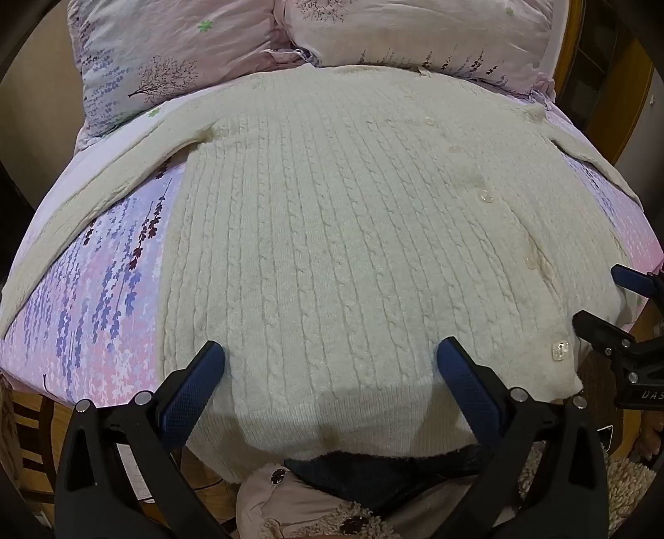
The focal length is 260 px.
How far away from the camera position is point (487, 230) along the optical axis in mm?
135

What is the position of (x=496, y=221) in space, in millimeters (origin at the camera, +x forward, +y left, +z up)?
(139, -108, 31)

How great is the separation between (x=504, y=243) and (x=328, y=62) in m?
0.39

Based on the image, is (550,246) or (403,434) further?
(550,246)

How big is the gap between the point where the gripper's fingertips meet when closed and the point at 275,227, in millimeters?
65

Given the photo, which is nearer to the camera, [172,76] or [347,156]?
[347,156]

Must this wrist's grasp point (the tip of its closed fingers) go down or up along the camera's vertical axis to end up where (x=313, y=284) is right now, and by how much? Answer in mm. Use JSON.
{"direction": "up", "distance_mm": 28}

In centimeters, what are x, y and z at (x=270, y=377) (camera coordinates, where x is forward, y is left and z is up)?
(9.6, 2.5, -4.4)

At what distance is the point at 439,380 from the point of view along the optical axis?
94 millimetres

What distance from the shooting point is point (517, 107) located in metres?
0.26

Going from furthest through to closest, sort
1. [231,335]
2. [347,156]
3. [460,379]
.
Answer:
[347,156] > [231,335] > [460,379]

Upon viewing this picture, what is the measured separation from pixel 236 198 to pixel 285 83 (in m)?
0.24

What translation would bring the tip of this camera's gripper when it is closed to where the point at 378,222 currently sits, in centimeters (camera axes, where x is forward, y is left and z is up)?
(0.6, -2.6, 6.0)

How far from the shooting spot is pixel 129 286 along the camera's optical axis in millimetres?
123

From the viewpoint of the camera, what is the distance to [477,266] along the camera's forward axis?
0.399 feet

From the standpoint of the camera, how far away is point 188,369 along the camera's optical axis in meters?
0.08

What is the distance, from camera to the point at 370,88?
0.26 meters

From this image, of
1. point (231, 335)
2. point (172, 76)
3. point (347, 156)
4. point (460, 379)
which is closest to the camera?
point (460, 379)

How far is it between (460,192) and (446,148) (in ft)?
0.19

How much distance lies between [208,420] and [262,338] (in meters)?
0.05

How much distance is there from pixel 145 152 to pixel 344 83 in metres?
0.25

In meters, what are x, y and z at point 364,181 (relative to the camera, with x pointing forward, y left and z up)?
(0.155, -0.021, 0.056)

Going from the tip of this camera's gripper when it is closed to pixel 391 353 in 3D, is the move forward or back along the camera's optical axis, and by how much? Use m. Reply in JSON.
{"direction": "back", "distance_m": 0.030}

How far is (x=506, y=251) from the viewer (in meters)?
0.13

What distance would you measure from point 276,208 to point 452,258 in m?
0.10

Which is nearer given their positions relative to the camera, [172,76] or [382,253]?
[382,253]

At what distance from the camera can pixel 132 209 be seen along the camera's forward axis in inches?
6.46
